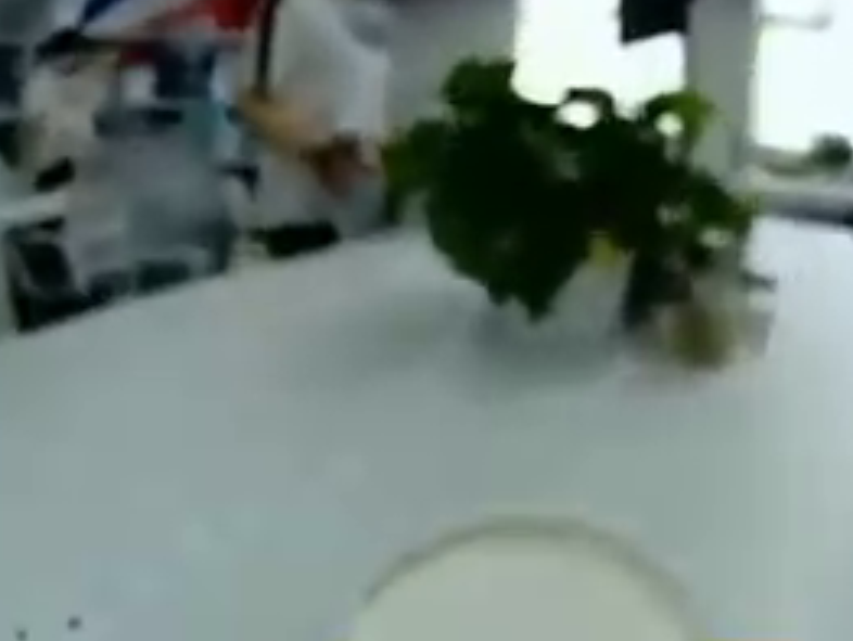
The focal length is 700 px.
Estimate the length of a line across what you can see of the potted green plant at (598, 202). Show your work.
Actual size ~ 38.1 cm
Edge pixels: (386, 165), (745, 228)
Size in pixels = sqrt((745 - 386)**2 + (228 - 165)**2) = 364 px
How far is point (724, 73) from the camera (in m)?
4.72
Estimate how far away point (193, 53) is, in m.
4.63
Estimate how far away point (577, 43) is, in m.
5.10
